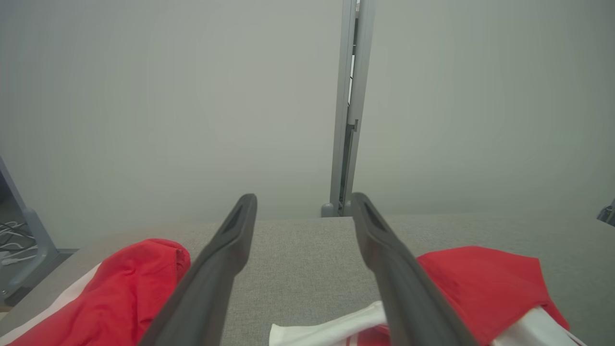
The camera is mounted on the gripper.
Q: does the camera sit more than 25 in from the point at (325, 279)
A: no
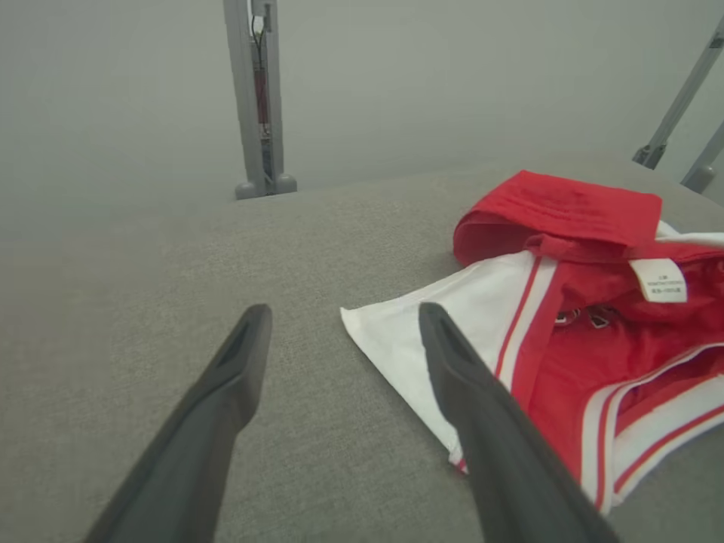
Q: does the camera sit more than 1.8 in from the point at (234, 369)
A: yes
